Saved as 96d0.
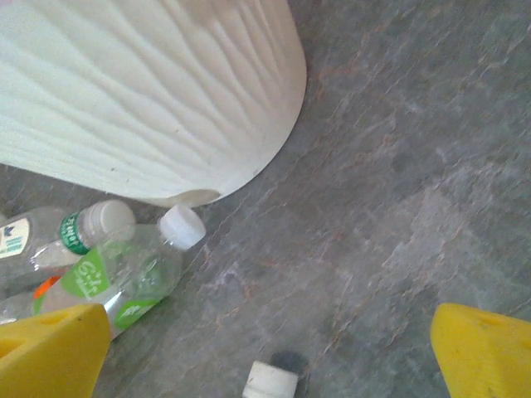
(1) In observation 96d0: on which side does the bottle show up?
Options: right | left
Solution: left
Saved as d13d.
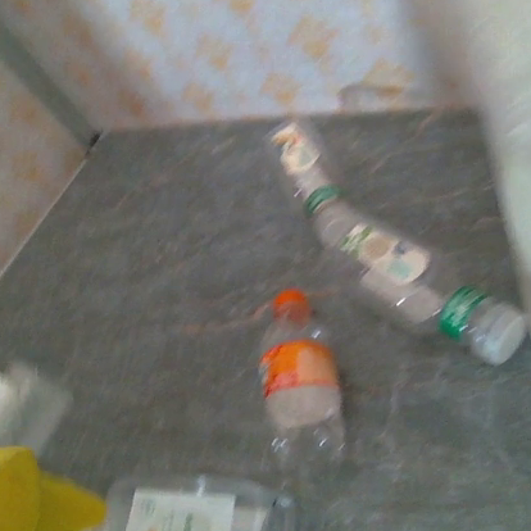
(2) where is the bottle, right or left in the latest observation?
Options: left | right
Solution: right
